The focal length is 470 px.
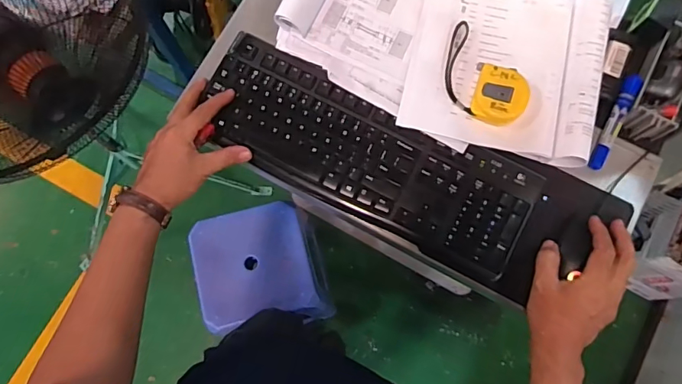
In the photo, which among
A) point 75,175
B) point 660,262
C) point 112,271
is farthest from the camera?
point 75,175

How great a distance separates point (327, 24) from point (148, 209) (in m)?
0.333

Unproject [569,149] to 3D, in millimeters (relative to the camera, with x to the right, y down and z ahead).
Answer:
(281, -52, 580)

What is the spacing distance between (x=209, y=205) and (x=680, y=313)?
156.3 centimetres

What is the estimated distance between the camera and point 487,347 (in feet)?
5.300

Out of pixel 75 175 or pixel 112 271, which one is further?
pixel 75 175

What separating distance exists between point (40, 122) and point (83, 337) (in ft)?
1.627

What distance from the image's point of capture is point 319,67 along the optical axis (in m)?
0.627

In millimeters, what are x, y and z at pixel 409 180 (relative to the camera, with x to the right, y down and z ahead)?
(87, -14, 598)

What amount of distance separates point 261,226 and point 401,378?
0.832 metres

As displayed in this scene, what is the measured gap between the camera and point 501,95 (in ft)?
1.907

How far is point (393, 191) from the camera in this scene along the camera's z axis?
59.8cm

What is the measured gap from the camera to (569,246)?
1.900 feet

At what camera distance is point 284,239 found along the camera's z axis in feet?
3.668

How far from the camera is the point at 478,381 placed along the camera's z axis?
5.305 feet

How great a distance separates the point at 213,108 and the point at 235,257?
608mm

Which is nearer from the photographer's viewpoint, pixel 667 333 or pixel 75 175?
pixel 667 333

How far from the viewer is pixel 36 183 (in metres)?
1.768

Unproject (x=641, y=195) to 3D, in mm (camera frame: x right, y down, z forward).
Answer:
(384, 4, 604)

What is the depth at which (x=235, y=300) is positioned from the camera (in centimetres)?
110.6

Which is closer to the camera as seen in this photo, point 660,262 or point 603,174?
point 603,174

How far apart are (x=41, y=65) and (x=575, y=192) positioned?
834 millimetres

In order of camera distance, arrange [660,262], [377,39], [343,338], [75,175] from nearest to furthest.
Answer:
[377,39]
[660,262]
[343,338]
[75,175]
